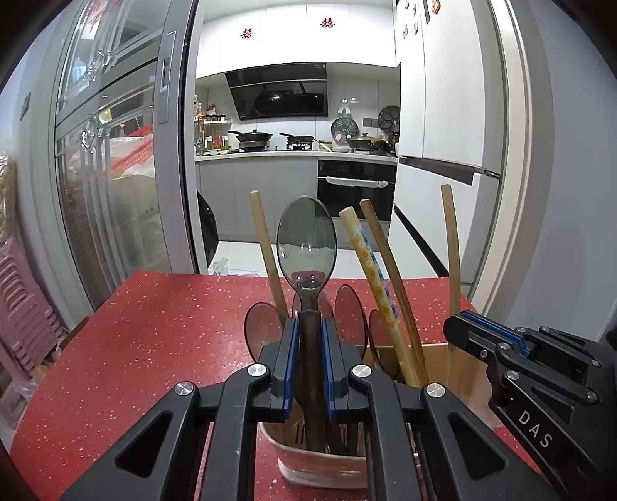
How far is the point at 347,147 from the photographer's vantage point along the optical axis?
74.98 inches

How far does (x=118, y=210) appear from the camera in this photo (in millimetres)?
488

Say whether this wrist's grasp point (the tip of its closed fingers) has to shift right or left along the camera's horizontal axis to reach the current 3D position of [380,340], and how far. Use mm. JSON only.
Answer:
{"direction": "right", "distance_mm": 42}

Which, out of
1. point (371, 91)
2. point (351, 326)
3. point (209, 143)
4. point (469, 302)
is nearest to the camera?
point (351, 326)

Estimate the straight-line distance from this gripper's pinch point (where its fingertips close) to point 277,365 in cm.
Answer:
5.0

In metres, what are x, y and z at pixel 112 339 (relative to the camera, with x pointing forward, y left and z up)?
(0.272, 0.323, -0.124)

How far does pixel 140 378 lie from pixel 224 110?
2458mm

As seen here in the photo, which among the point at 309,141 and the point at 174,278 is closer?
the point at 174,278

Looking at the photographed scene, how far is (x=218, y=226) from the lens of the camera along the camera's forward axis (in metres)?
1.972

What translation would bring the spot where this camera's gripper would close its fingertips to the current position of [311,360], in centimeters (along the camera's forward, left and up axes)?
(-2.7, -0.1, -1.0)

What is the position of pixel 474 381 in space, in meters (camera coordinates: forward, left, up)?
(0.133, -0.124, -0.090)

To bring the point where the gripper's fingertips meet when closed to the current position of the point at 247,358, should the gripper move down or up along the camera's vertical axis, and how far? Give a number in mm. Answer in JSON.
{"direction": "down", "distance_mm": 89}

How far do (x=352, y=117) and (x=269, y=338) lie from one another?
88.07 inches

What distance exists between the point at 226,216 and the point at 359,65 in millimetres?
1726

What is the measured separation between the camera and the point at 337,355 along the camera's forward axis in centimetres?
8.7

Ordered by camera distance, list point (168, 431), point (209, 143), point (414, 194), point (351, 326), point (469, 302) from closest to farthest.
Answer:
point (168, 431)
point (351, 326)
point (469, 302)
point (414, 194)
point (209, 143)

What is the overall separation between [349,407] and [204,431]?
0.051m

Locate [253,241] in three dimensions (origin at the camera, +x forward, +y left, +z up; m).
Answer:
(2.010, 0.498, 0.186)

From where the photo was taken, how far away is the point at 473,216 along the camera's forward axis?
1.386ft

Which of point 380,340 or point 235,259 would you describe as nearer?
point 380,340

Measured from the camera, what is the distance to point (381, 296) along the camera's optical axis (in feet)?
0.443

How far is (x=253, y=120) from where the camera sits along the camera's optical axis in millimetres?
1937

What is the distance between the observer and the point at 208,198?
186.2 centimetres

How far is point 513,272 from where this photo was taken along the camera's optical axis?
0.312m

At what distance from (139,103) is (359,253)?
56.7 cm

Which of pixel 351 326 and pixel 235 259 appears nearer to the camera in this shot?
pixel 351 326
